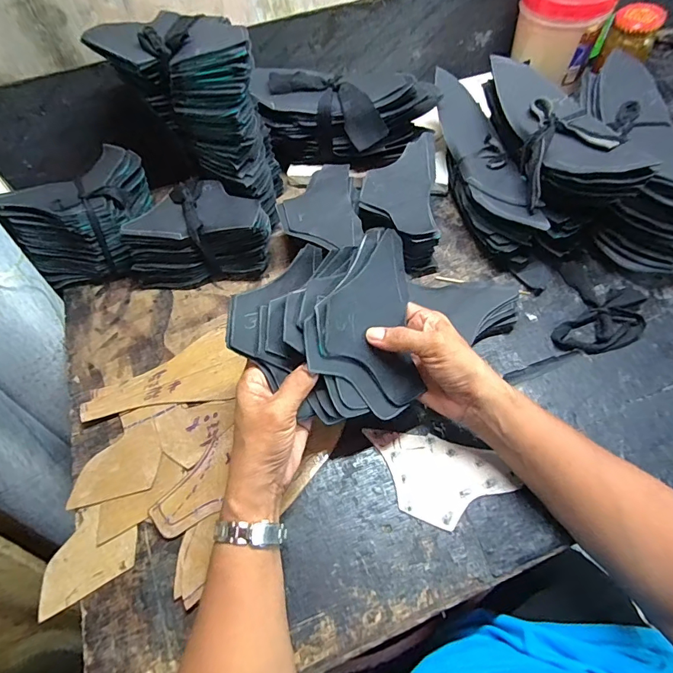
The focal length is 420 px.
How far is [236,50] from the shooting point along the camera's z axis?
1.315 ft

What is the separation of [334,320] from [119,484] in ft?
0.85

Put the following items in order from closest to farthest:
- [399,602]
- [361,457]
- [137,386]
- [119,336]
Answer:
[399,602], [361,457], [137,386], [119,336]

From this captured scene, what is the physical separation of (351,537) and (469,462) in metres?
0.13

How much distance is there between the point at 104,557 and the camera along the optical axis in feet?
1.20

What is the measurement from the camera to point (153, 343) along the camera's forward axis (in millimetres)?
481

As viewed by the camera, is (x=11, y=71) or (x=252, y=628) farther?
(x=11, y=71)

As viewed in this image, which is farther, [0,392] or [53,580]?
[0,392]

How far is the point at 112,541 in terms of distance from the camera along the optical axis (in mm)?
370

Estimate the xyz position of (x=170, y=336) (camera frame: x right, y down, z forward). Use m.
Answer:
(-0.191, 0.000, 0.485)

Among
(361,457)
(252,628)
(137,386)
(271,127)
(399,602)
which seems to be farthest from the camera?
(271,127)

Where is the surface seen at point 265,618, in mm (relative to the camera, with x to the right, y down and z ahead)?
(-50, 200, 297)

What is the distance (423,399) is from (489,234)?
0.23m

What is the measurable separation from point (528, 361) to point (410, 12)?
0.53 meters

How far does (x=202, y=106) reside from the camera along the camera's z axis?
44.2cm

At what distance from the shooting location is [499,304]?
44.2 centimetres

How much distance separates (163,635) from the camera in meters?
0.33

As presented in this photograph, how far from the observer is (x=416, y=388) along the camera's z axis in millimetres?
374

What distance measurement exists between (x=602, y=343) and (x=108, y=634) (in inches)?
20.40

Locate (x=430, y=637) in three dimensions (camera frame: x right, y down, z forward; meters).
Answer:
(0.087, 0.280, 0.391)

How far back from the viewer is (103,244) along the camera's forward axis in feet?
1.62

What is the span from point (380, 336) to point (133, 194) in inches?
14.80

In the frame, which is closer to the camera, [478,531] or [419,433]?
[478,531]
